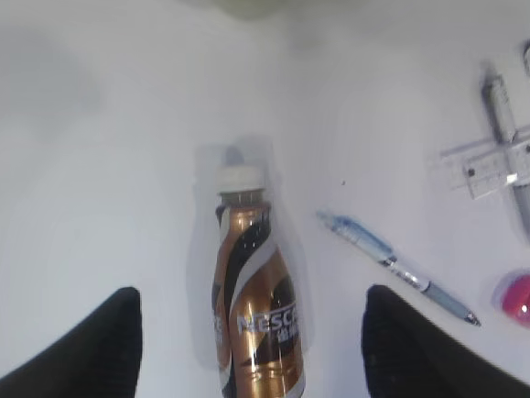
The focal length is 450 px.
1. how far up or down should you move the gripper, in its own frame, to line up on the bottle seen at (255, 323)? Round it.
It's 0.10 meters down.
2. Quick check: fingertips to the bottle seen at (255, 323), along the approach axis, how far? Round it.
Around 0.13 meters forward.
